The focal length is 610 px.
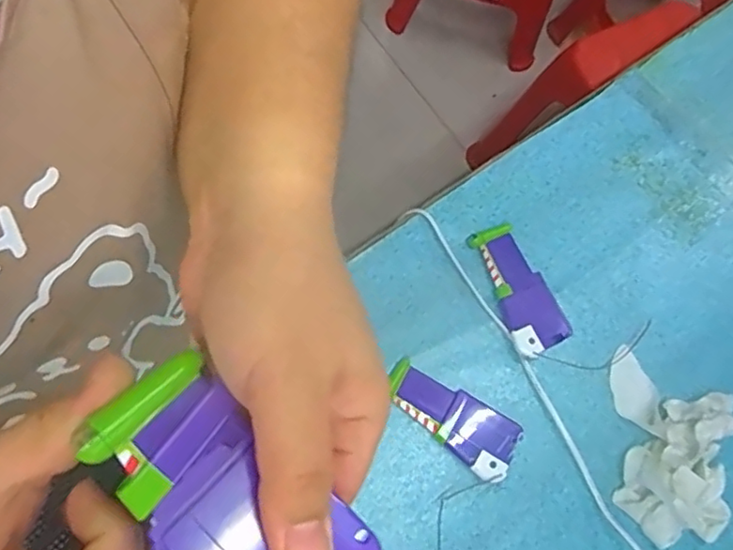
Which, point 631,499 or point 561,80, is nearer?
point 631,499

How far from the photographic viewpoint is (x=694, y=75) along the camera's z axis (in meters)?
0.623

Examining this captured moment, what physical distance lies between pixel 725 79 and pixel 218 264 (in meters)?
0.631

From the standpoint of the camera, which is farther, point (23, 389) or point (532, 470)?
point (532, 470)

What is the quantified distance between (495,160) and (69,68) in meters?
0.462

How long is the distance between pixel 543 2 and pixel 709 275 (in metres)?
0.955

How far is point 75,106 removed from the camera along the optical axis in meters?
0.179

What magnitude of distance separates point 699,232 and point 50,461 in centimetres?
57.1

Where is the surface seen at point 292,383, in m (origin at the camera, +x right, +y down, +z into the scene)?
(-0.021, 0.031, 0.171)

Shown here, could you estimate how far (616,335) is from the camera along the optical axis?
0.537m

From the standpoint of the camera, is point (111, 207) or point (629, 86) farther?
point (629, 86)

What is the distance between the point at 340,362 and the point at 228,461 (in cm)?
4.4

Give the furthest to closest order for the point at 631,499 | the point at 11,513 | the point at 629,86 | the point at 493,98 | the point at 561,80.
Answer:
the point at 493,98 → the point at 561,80 → the point at 629,86 → the point at 631,499 → the point at 11,513

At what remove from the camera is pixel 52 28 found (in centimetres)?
16.2

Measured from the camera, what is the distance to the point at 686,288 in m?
0.555

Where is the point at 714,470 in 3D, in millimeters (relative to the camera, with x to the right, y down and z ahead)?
(282, 158, 486)

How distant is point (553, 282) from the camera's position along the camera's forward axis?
0.547m

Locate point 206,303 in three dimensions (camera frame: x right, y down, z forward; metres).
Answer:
(-0.048, 0.009, 0.184)

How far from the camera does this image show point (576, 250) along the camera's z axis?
0.560m

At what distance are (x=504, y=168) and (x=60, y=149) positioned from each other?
18.08 inches

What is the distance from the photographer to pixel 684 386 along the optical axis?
526 millimetres

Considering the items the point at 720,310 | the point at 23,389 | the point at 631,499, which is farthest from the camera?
the point at 720,310

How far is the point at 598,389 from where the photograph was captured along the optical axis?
20.55 inches
